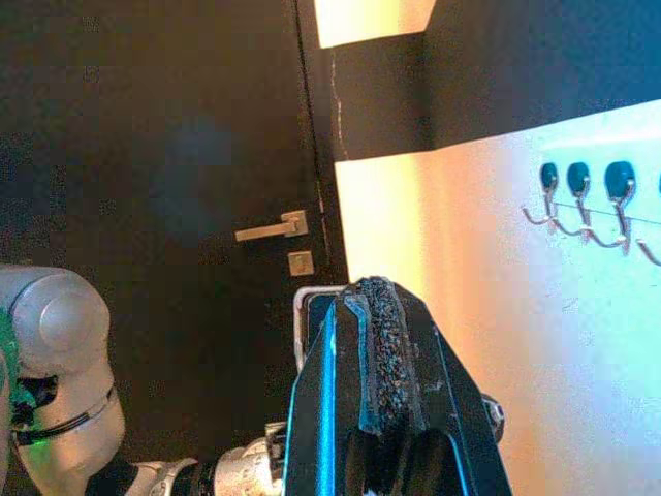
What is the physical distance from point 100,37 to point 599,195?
1004mm

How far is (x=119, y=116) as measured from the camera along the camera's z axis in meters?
0.92

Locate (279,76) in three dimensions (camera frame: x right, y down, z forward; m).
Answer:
(-0.106, -0.342, 0.876)

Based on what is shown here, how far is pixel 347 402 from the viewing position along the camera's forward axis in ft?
0.23

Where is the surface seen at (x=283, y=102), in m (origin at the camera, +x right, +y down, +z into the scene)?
(-0.098, -0.291, 0.884)

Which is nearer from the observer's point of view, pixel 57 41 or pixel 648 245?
pixel 648 245

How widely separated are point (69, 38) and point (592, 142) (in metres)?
1.04

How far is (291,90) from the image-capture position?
0.88 metres

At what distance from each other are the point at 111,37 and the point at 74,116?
190mm

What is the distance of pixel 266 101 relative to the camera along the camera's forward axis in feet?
2.91

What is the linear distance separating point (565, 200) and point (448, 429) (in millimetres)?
282

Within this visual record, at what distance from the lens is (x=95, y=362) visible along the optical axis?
29.8cm

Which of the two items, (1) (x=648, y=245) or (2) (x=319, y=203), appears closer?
(1) (x=648, y=245)

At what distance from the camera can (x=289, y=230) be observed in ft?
3.06

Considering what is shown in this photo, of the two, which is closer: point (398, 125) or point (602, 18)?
point (602, 18)

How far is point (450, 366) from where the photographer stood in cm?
7.8

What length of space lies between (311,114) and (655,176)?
745mm

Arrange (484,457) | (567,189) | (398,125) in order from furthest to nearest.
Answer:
1. (398,125)
2. (567,189)
3. (484,457)

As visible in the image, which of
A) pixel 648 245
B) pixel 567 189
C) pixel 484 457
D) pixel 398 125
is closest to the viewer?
pixel 484 457

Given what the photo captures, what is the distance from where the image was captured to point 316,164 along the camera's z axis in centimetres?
90.0

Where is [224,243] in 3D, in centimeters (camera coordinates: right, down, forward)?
(-24.0, 0.6, 95.5)

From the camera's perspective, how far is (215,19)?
87.0 cm
